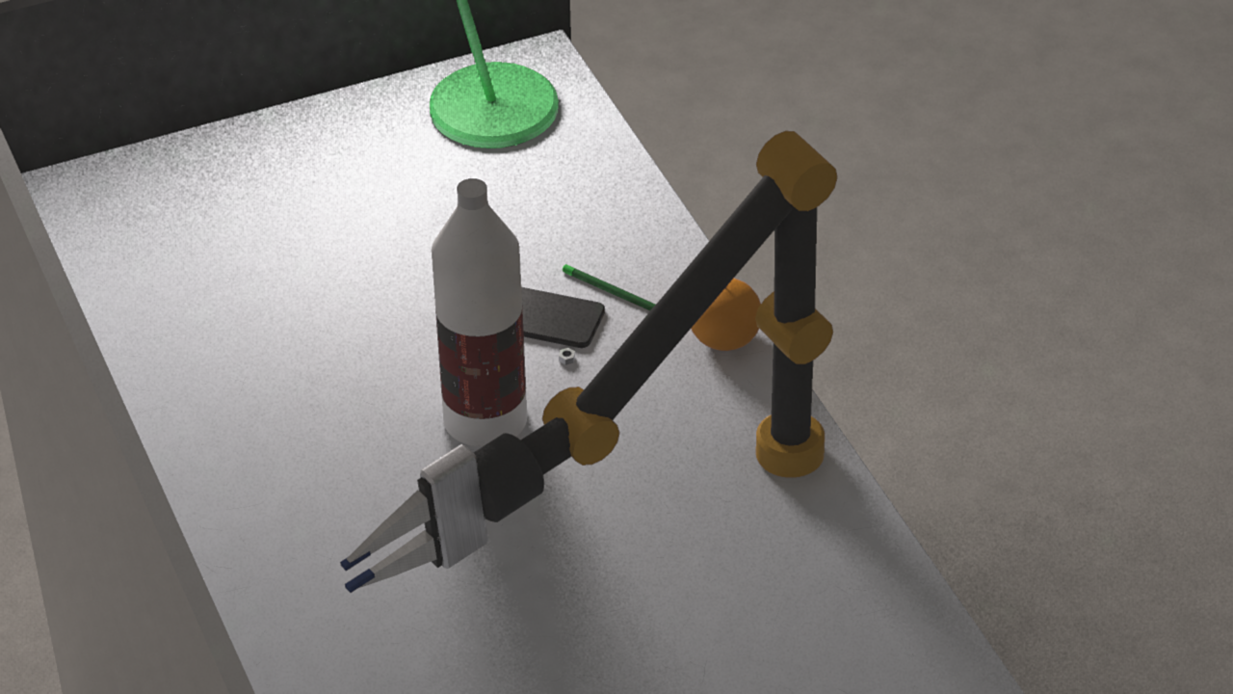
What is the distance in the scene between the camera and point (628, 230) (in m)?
3.439

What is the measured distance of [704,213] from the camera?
4929 millimetres

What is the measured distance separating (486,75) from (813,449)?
695 mm

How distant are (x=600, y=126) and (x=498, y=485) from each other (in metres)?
0.760

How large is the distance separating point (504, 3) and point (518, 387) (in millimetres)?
669

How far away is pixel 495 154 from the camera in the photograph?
11.621 ft

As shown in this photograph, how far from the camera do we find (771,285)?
4.798 metres

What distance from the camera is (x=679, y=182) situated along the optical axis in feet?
16.362

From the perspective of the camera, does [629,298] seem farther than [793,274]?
Yes

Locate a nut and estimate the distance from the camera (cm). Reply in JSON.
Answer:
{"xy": [566, 356], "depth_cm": 328.8}

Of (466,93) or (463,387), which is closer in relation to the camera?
(463,387)

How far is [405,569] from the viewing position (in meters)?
2.942

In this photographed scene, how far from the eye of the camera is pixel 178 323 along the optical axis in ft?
10.944

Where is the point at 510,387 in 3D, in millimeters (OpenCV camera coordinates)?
(-109, 41, 3146)

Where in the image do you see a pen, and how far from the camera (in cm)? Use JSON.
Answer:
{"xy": [608, 287], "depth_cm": 335.6}

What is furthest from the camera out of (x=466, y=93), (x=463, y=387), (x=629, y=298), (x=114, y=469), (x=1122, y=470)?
(x=1122, y=470)

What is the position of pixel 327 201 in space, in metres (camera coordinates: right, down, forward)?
(-0.326, -0.164, 3.484)

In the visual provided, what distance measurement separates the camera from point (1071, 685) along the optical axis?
4.185 meters

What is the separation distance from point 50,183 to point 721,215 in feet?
5.345
